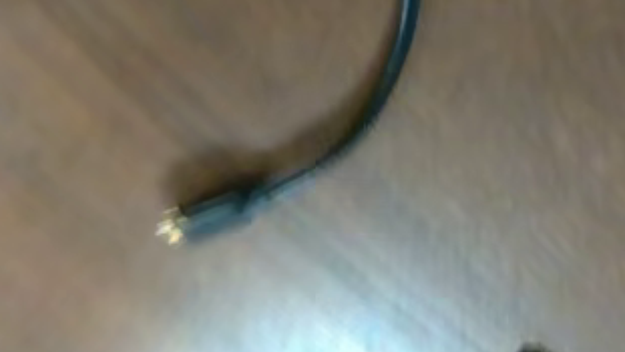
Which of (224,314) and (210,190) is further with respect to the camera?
(224,314)

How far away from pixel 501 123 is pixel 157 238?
0.111 metres

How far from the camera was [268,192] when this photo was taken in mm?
199

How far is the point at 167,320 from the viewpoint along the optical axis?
0.222 meters

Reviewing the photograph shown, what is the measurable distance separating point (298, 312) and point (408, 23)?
10.2 centimetres

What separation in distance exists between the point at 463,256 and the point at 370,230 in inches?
1.23

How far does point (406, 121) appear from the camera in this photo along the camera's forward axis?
0.192 m

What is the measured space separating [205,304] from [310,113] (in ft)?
0.251

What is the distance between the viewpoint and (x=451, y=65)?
185 mm

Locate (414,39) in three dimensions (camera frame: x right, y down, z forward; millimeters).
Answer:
(28, -38, 181)

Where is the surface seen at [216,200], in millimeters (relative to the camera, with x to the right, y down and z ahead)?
(-30, 7, 201)

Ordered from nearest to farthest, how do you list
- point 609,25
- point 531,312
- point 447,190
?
point 609,25 < point 447,190 < point 531,312

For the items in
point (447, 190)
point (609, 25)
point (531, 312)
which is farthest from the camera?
point (531, 312)

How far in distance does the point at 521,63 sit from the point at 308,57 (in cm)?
5.9

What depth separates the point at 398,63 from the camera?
0.184 meters

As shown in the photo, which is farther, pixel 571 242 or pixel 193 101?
pixel 571 242

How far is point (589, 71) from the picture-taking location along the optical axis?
0.614 ft

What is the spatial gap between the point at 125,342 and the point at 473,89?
0.143 metres

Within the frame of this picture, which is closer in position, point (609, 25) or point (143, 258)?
point (609, 25)

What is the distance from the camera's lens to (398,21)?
0.178m

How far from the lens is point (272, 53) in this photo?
18.1 cm

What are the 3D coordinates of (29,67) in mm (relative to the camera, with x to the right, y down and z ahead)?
(-82, -31, 180)

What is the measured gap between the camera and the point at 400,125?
193 mm
